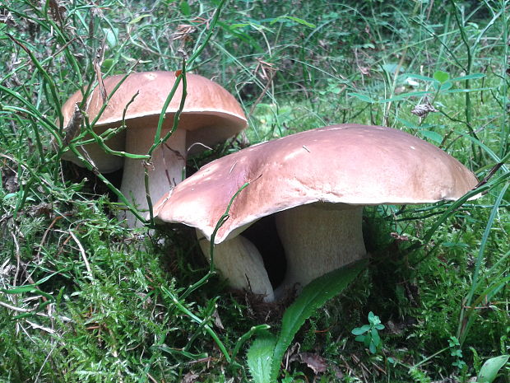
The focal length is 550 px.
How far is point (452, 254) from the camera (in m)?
0.265
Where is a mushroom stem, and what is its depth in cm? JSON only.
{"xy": [157, 166], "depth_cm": 31.4}
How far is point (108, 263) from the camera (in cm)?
24.9
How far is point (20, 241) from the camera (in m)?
0.257
